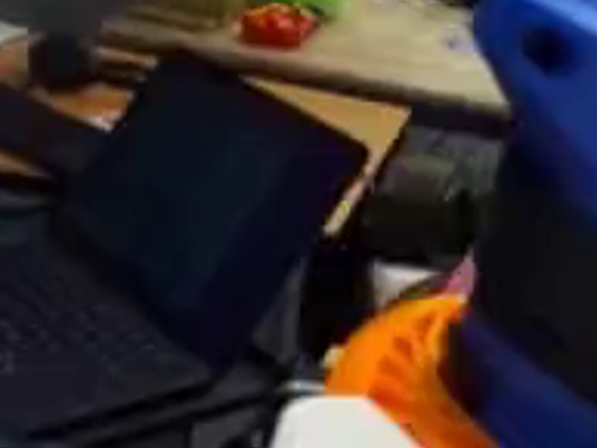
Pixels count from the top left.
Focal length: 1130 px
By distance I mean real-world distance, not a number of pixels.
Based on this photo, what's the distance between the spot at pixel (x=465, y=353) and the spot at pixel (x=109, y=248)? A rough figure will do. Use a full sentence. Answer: A string stretched from the spot at pixel (x=465, y=353) to the spot at pixel (x=109, y=248) would measure 90 cm.
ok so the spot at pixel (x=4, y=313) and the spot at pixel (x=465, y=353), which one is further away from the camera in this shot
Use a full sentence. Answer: Given the spot at pixel (x=4, y=313) and the spot at pixel (x=465, y=353), the farther one from the lens is the spot at pixel (x=4, y=313).
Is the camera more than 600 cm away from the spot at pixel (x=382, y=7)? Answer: no
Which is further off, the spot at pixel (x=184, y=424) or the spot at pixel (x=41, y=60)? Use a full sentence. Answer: Of the spot at pixel (x=184, y=424) and the spot at pixel (x=41, y=60), the one farther from the camera is the spot at pixel (x=41, y=60).
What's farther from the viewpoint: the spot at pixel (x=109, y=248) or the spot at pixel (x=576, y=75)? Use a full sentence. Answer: Checking the spot at pixel (x=109, y=248) against the spot at pixel (x=576, y=75), the farther from the camera turns out to be the spot at pixel (x=109, y=248).
